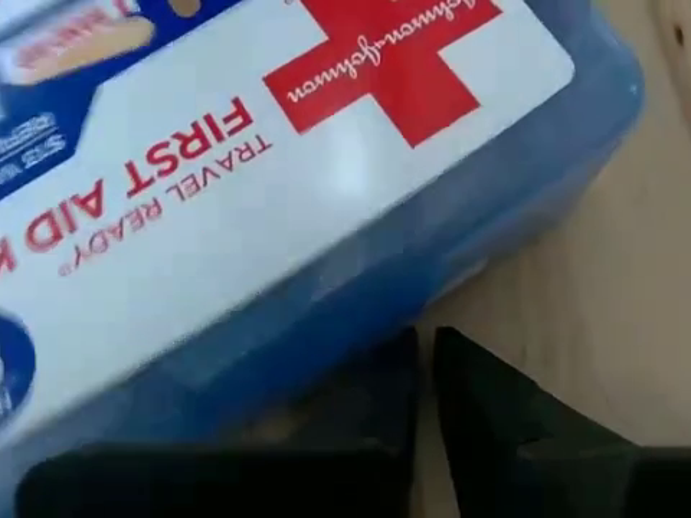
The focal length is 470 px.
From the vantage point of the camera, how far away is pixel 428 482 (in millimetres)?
95

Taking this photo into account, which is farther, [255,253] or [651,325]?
[651,325]

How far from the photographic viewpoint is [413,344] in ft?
0.299

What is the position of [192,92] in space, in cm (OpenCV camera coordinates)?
(-2.7, -2.9, 8.4)

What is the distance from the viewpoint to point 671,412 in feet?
0.298

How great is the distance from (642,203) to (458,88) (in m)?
0.062

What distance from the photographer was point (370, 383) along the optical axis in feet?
0.239

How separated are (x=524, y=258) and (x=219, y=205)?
0.070 meters

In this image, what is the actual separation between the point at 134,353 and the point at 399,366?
0.042m

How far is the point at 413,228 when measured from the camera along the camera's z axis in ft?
0.243

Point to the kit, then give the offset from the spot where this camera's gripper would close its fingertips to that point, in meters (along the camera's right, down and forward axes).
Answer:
(251, 187), offset (-0.035, -0.032, -0.030)

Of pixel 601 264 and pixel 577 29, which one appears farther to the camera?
pixel 601 264

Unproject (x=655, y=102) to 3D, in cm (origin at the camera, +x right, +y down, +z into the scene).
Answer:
(8.0, -4.0, 11.3)

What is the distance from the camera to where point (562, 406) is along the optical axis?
6.5 cm

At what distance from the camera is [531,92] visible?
75mm

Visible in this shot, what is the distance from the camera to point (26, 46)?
9.1 cm

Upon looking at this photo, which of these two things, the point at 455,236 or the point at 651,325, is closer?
the point at 455,236

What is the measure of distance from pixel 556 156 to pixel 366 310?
40mm
